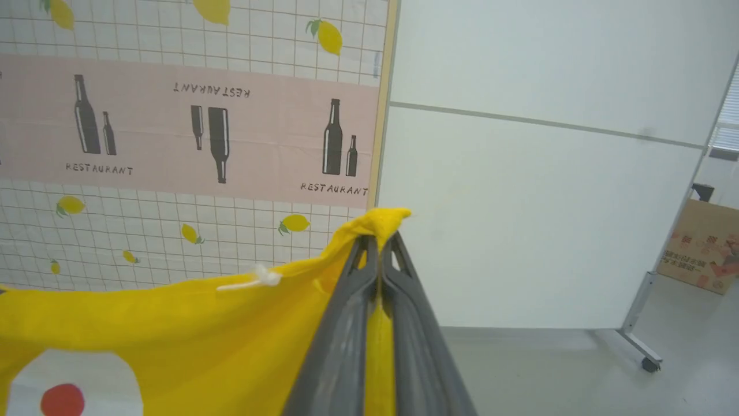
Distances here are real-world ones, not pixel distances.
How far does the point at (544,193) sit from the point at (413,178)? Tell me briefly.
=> The distance is about 449 millimetres.
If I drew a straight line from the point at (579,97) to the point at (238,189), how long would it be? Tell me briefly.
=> Around 1027 millimetres.
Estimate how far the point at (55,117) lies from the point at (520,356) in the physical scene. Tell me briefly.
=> That's roughly 1637 millimetres.
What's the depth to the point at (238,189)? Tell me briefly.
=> Looks like 721 millimetres.
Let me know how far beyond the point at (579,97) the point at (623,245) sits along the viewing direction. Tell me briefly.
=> The gap is 182 millimetres.
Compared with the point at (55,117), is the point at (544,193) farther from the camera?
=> yes
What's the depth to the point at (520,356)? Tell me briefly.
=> Roughly 1117 millimetres from the viewpoint.
